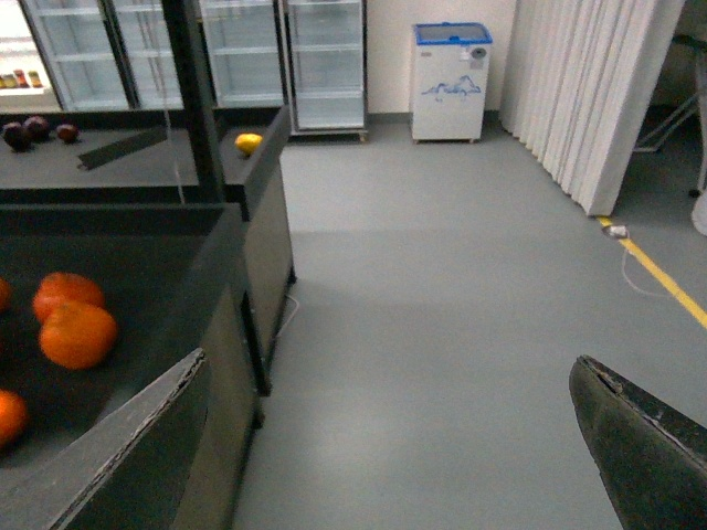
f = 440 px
(1) How far apart are pixel (180, 473) and pixel (593, 451) in real space, point to point? Roughly is fine.
Solution: 0.08 m.
(2) Let me know the depth of pixel (123, 451). Roughly is fine.
Solution: 0.07 m.
(3) Estimate how far from the lens pixel (176, 435) is. Roughly is fine.
Solution: 0.08 m.
